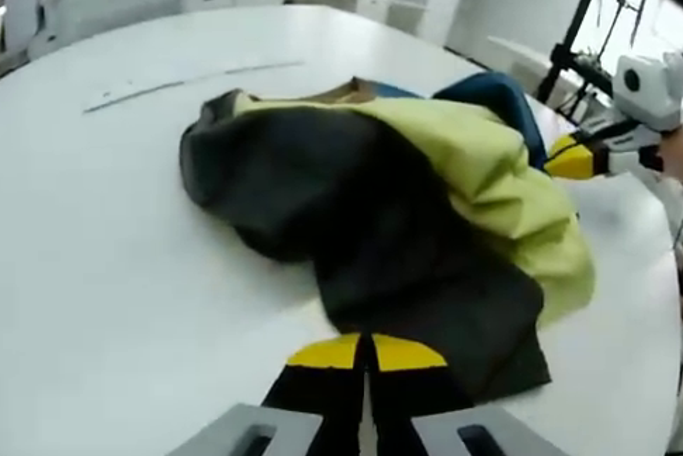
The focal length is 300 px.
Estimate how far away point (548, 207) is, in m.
0.150
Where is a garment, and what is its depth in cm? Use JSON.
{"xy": [319, 185], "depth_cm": 12.5}
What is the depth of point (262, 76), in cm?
30.4
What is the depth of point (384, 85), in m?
0.320
